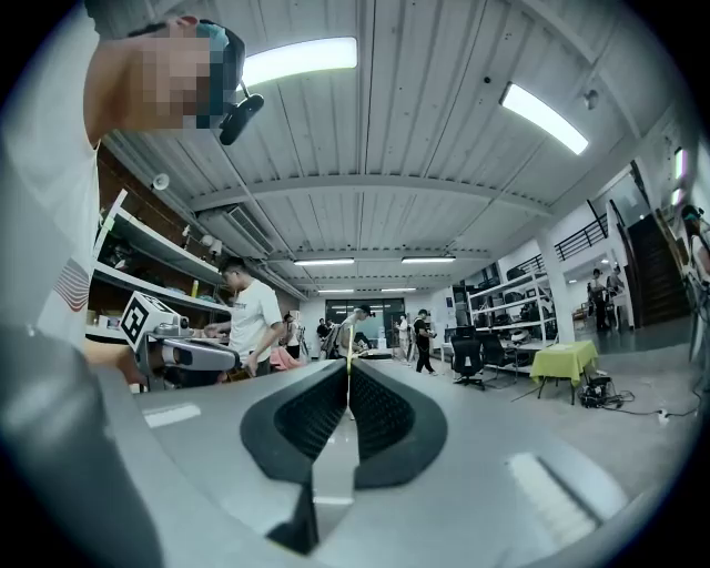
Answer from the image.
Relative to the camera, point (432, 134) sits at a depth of 4 feet.
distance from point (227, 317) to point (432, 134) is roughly 13 feet
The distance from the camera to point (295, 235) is 10 feet.
